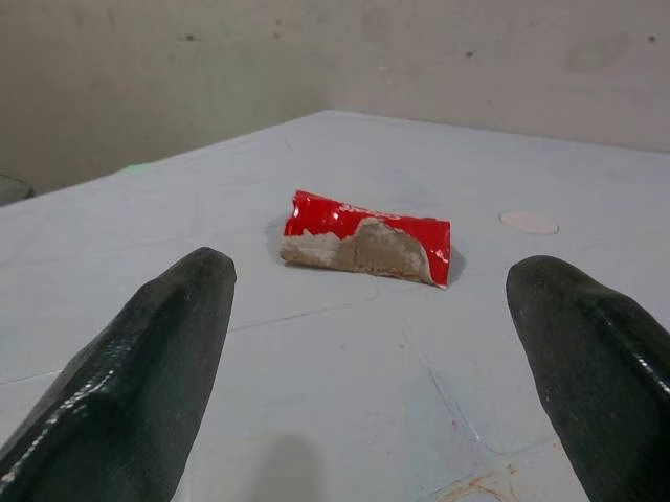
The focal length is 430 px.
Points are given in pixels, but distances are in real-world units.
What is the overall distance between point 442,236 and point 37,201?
32.5 centimetres

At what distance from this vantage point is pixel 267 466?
0.511 ft

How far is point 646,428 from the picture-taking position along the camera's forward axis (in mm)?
61

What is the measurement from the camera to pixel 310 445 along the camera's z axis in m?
0.17

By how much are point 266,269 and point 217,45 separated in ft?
2.49

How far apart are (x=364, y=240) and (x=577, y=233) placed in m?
0.20

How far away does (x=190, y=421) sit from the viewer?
7.6 centimetres

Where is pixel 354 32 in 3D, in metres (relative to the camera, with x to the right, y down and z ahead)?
(0.039, -0.415, 0.823)

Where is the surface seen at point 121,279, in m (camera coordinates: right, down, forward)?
(-0.129, 0.021, 0.258)

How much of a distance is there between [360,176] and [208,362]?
0.39 metres

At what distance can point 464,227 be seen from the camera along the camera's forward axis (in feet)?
1.15

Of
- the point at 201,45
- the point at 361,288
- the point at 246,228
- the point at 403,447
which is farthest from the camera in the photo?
the point at 201,45

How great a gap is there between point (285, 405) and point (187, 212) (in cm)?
21.7

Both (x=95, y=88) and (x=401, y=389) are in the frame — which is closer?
(x=401, y=389)

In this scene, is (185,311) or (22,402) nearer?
(185,311)

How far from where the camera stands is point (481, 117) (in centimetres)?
81.0

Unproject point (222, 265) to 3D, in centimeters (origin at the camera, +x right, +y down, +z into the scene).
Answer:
(-2.5, 0.4, 9.5)

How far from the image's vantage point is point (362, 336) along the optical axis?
8.79 inches

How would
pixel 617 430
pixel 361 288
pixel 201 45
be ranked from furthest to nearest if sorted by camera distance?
pixel 201 45
pixel 361 288
pixel 617 430

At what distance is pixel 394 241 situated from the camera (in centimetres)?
27.5

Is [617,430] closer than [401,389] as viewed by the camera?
Yes

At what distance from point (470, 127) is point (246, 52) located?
0.47m

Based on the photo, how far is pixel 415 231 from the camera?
0.28m
